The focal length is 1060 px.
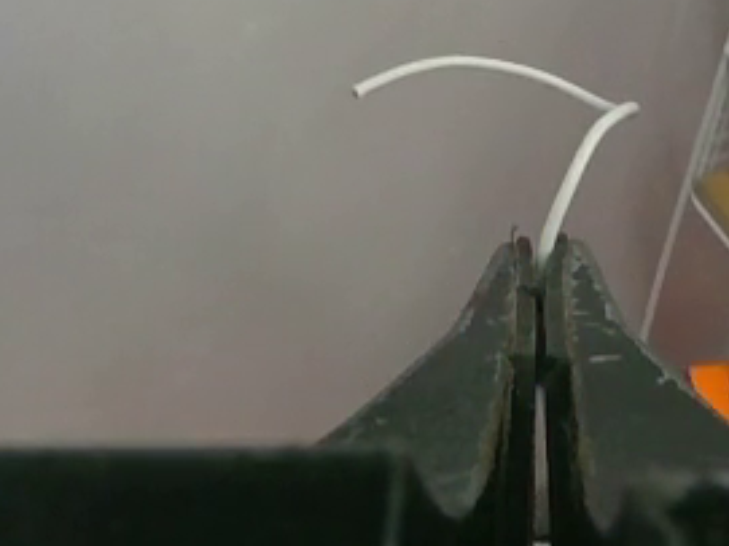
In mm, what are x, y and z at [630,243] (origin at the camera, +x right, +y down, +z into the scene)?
(146, -15, 572)

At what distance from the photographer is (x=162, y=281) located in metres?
0.43

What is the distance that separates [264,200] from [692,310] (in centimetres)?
34.0

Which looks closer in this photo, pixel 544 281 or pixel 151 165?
pixel 544 281

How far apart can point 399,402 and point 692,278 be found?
57.1cm

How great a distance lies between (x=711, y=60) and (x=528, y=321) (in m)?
0.42

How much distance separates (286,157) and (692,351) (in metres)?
0.38

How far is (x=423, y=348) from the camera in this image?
21.49 inches

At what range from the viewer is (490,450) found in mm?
78

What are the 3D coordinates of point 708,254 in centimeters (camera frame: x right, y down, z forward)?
(20.7, -1.0, 61.8)

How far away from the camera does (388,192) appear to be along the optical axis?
0.45 m

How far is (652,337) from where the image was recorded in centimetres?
65.3

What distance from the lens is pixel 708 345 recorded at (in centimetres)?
69.7

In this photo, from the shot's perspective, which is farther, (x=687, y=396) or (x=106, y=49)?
(x=106, y=49)

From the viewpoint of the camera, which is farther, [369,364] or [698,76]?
[369,364]

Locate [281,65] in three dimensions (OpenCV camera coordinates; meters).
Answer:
(-0.030, -0.074, 0.383)

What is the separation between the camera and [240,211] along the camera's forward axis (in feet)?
1.39

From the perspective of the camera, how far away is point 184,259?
1.407 feet

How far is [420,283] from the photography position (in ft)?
1.67

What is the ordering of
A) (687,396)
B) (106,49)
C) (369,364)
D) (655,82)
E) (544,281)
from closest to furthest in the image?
(687,396) < (544,281) < (106,49) < (655,82) < (369,364)

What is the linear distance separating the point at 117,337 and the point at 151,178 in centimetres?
7.9

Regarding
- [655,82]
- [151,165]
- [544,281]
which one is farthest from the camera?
[655,82]

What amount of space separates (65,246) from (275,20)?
0.362 ft
